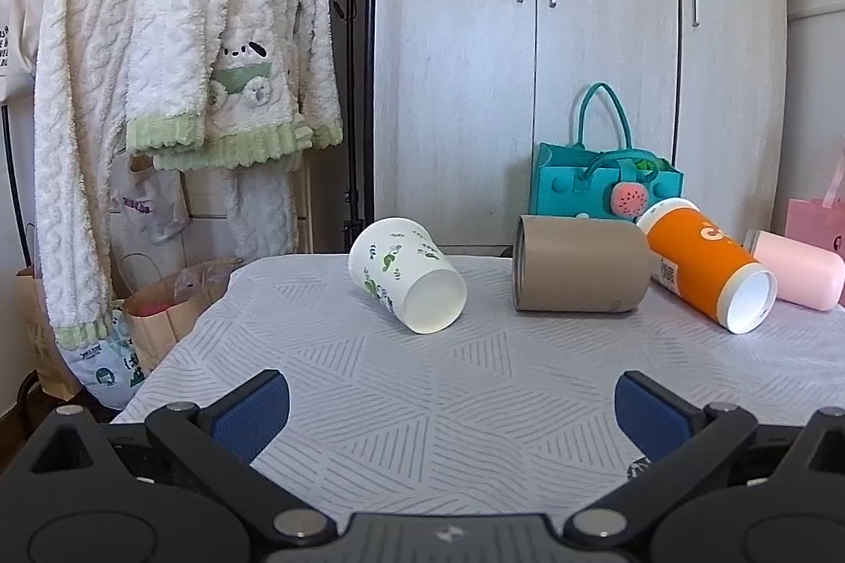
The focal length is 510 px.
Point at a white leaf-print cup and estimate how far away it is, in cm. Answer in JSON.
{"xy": [408, 273], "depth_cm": 35.1}
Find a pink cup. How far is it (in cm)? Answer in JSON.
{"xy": [799, 270], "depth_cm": 40.9}
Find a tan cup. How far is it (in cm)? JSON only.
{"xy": [579, 270], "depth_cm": 37.5}
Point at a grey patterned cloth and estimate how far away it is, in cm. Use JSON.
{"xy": [475, 382], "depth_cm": 30.6}
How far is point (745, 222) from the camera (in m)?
1.180
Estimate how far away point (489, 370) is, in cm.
32.0
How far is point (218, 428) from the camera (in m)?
0.098
